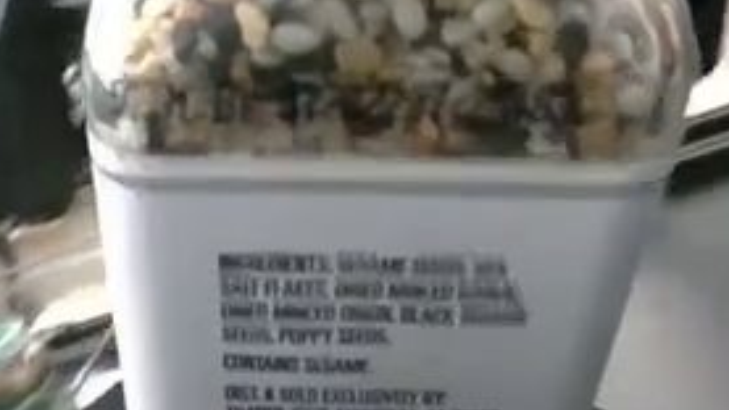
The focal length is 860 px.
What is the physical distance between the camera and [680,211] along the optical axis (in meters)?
0.599

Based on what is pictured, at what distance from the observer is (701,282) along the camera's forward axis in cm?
51.8

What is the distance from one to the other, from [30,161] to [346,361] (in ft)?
0.327

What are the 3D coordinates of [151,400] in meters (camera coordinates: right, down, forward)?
(-0.018, 0.017, 0.070)

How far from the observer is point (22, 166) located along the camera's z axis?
5.58 inches

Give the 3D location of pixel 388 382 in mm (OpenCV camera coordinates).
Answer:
(2, 14, 69)

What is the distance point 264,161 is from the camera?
0.193 feet

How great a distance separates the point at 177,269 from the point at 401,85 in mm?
21

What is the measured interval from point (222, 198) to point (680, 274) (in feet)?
1.686

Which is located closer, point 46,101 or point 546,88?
point 546,88

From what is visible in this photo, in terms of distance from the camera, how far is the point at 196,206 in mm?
60

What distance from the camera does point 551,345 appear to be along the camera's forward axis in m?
0.068

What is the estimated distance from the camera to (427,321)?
66 mm

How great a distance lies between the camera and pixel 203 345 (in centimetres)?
6.7

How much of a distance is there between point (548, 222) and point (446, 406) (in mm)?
18

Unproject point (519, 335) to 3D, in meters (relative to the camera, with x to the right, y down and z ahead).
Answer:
(0.012, 0.010, 0.067)

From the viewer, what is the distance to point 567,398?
0.234 feet

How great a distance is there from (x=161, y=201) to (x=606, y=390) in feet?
1.433

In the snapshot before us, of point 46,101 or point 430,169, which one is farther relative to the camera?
point 46,101
